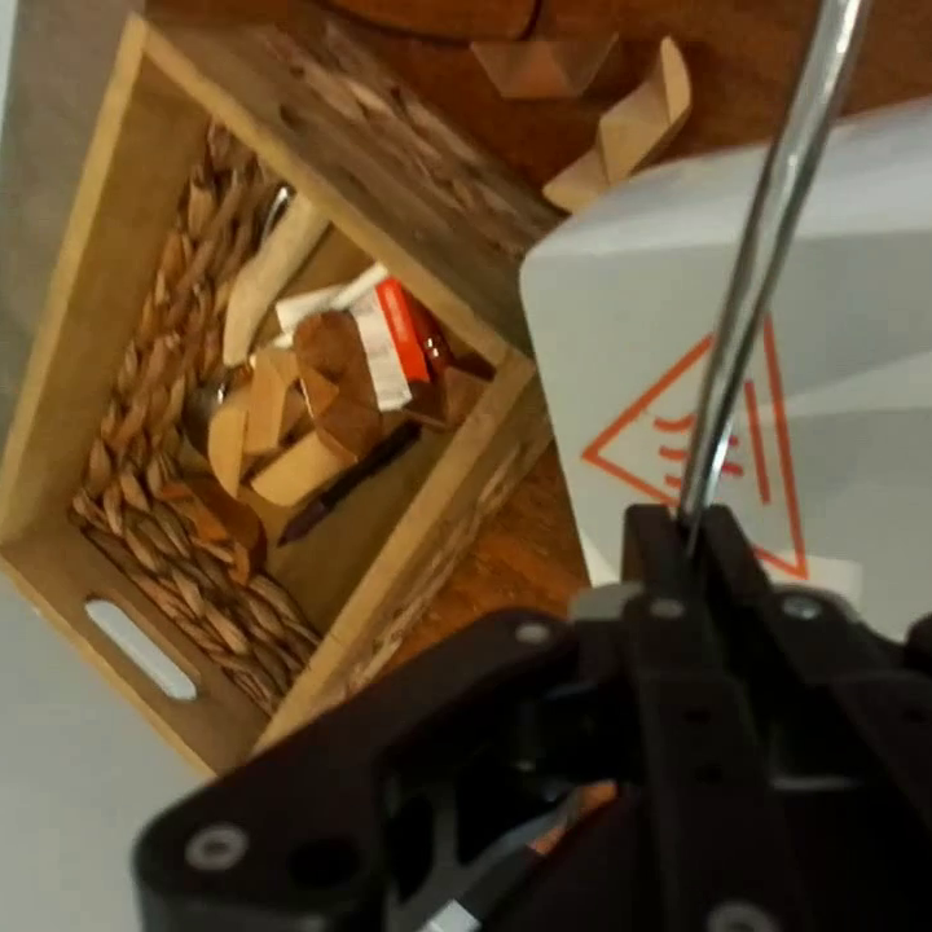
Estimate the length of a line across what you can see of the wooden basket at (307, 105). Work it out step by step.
Real size ~ 33.2 cm
Opposite edges: (186, 752), (384, 70)
Size in the image = sqrt((384 - 186)**2 + (752 - 70)**2) = 710 px
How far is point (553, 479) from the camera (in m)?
0.46
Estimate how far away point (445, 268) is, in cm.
31.3
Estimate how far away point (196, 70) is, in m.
0.32
